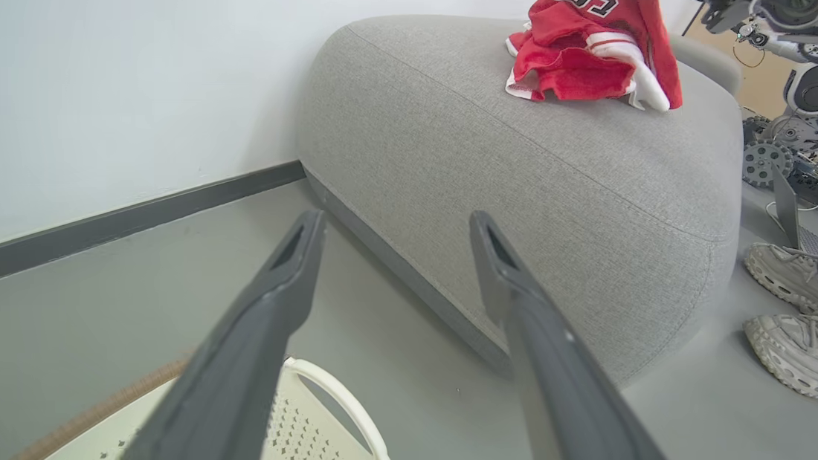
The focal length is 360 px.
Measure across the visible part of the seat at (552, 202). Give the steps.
Real size ≈ 51.1 cm
Opposite edges: (308, 176), (739, 222)
Apparent size = sqrt((739 - 308)^2 + (222 - 176)^2) = 433 px
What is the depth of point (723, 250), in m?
0.311
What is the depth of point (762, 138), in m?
1.376
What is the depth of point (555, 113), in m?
0.368
